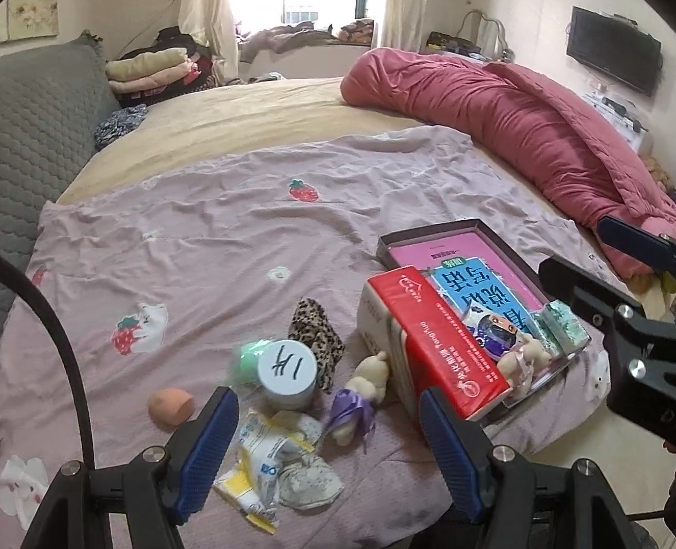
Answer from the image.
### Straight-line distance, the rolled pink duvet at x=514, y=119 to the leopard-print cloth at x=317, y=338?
About 89.5 cm

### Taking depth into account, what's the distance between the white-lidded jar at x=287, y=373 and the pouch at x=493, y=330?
About 26.2 cm

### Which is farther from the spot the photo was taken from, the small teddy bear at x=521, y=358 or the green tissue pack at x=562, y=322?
The green tissue pack

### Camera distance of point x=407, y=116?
About 109.4 cm

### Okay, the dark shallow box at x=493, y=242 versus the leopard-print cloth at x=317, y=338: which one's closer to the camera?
The leopard-print cloth

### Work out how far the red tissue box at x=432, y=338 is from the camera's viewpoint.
About 28.2 cm

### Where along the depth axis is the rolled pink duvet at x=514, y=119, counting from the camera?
About 74.7 cm

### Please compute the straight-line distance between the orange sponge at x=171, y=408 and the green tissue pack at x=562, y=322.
About 48.9 cm

